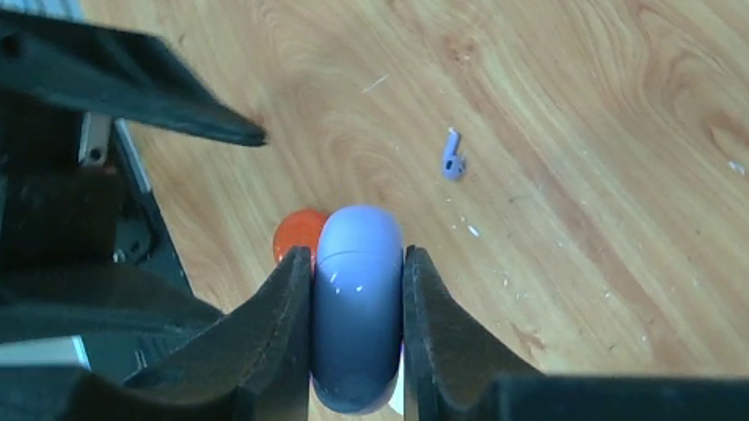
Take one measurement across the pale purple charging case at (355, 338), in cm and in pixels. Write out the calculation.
Real size: about 4.6 cm
Edges: (354, 414), (359, 206)
Apparent size = sqrt((359 - 354)^2 + (414 - 206)^2) = 208 px
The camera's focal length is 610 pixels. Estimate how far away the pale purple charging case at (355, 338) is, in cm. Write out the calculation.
Distance = focal length * real size / apparent size = 610 * 4.6 / 208 = 13.5 cm
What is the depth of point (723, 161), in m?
0.33
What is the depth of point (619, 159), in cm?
35.8
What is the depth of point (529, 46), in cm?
39.8
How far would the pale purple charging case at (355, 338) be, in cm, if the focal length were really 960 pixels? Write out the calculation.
Distance = focal length * real size / apparent size = 960 * 4.6 / 208 = 21.2 cm
